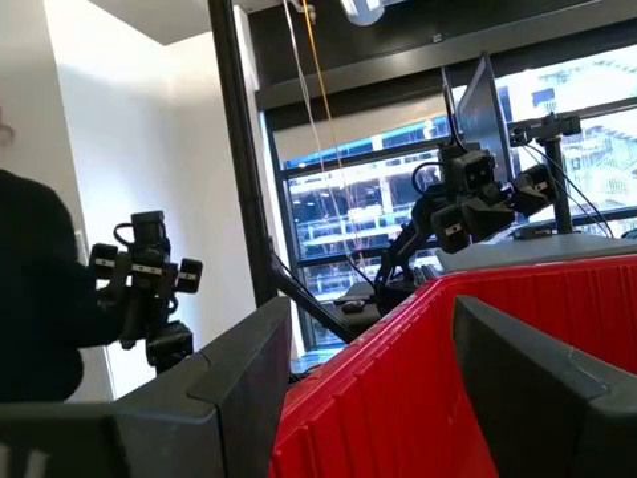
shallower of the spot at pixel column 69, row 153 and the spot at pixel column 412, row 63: spot at pixel column 69, row 153
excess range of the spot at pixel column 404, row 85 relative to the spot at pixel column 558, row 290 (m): 3.34
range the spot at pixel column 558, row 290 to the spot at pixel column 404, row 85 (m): 3.68
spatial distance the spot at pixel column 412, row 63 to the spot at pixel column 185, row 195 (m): 2.27
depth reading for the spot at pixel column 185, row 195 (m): 3.50
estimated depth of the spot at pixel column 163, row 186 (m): 3.34
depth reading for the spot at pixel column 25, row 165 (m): 2.68
